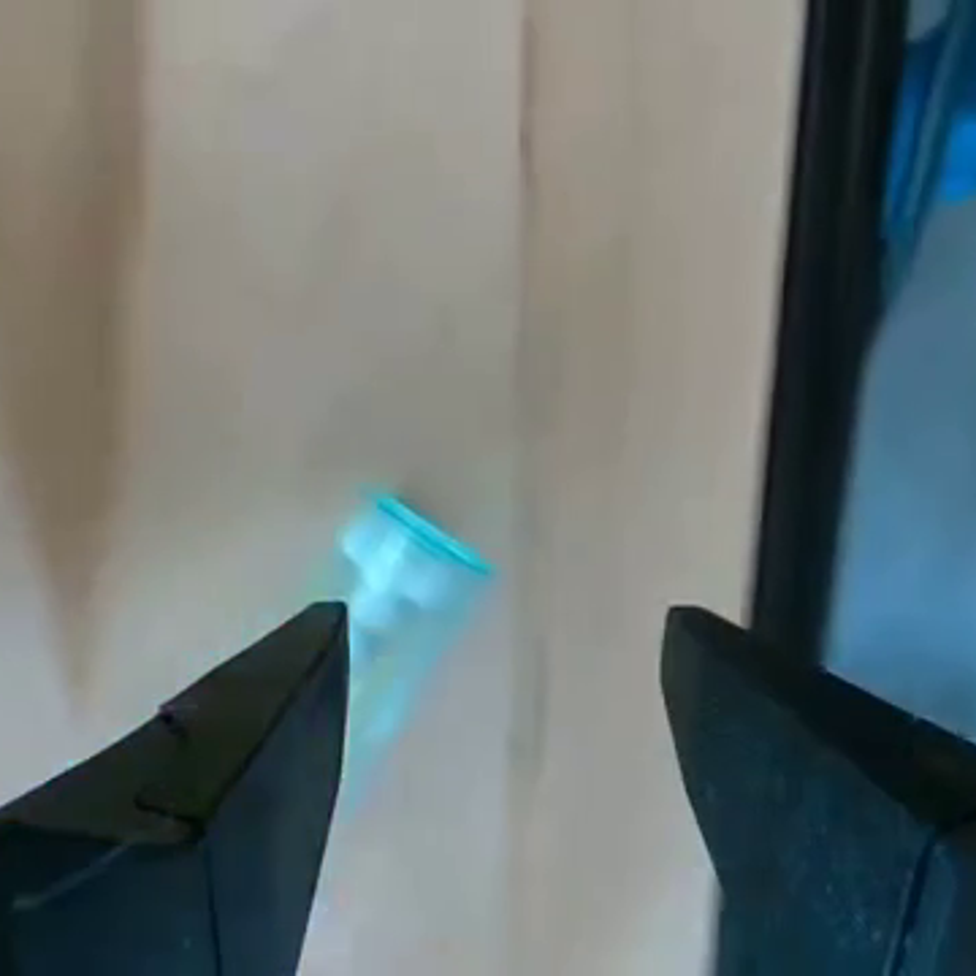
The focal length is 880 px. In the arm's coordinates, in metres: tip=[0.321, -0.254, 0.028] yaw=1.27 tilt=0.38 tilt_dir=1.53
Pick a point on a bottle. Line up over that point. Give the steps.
Bottle: at (394, 586)
Spot straight below the gripper: (420, 557)
Offset right in the picture ≈ -0.005 m
Offset up in the picture ≈ -0.005 m
Picture right, in the arm's axes = (cos(yaw), sin(yaw)) = (cos(1.27), sin(1.27)) = (0.296, 0.955)
Picture up, in the arm's axes = (-sin(yaw), cos(yaw)) = (-0.955, 0.296)
Move = offset right × picture right + offset up × picture up = -0.005 × (0.296, 0.955) + (-0.005) × (-0.955, 0.296) = (0.003, -0.006) m
Target = tip + move = (0.321, -0.254) + (0.003, -0.006) = (0.324, -0.260) m
Length of the move = √(0.003² + (-0.006)²) = 0.007 m
Lined up to begin with (within 0.02 m)? 0.007 < 0.02, so yes
